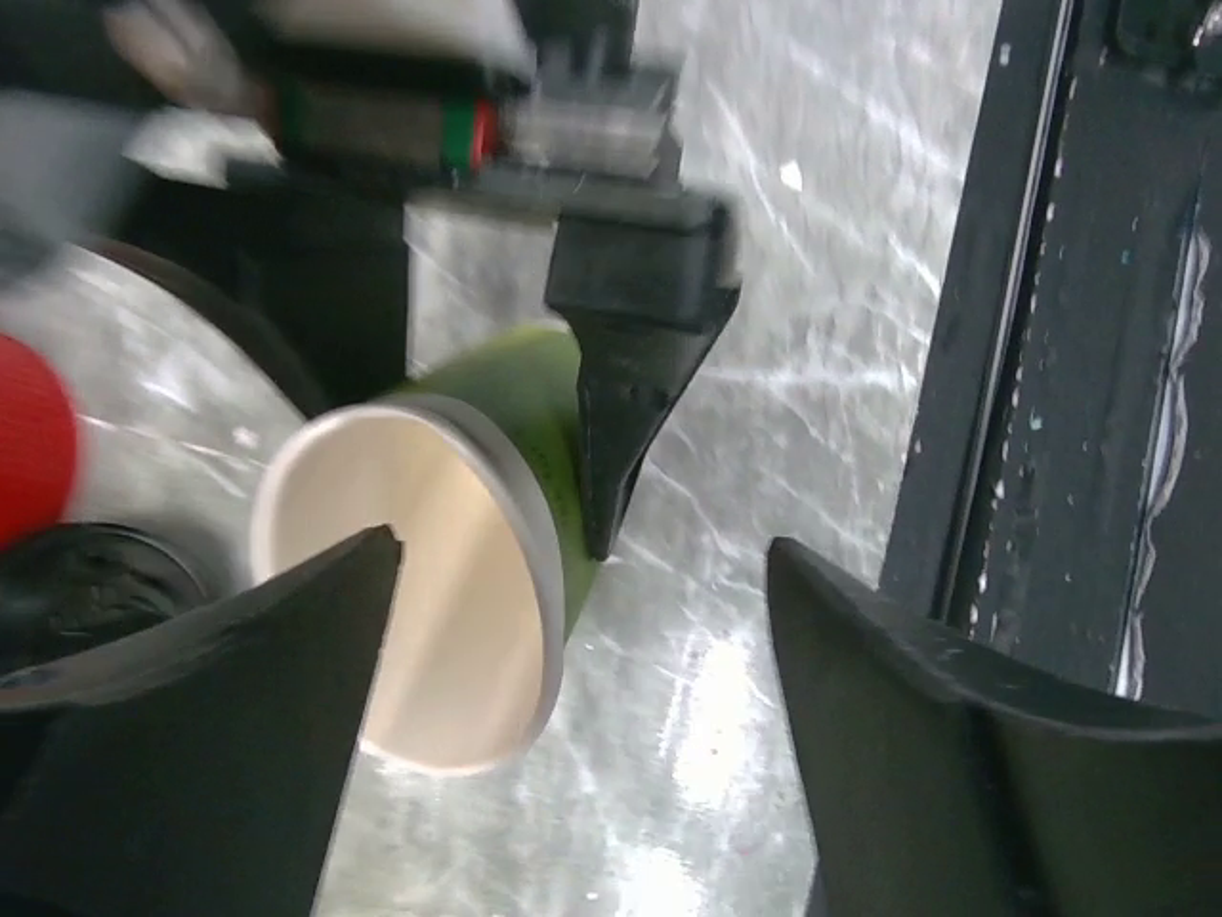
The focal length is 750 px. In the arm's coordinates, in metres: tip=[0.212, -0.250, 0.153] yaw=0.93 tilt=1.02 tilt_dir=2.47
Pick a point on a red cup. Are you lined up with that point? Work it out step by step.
Red cup: pixel (41, 444)
Going straight down, the gripper lands at: (579, 553)
Gap right in the picture ≈ -0.193 m
Gap up in the picture ≈ 0.038 m
Picture right, in the arm's axes = (cos(yaw), sin(yaw)) = (cos(0.93), sin(0.93)) = (0.598, 0.802)
Picture up, in the arm's axes = (-sin(yaw), cos(yaw)) = (-0.802, 0.598)
Move = gap right × picture right + gap up × picture up = -0.193 × (0.598, 0.802) + 0.038 × (-0.802, 0.598) = (-0.146, -0.132) m
New position = tip + move = (0.212, -0.250) + (-0.146, -0.132) = (0.066, -0.382) m
Distance to move = √((-0.146)² + (-0.132)²) = 0.197 m
Lined up (within 0.02 m)? 0.197 ≥ 0.02, so no
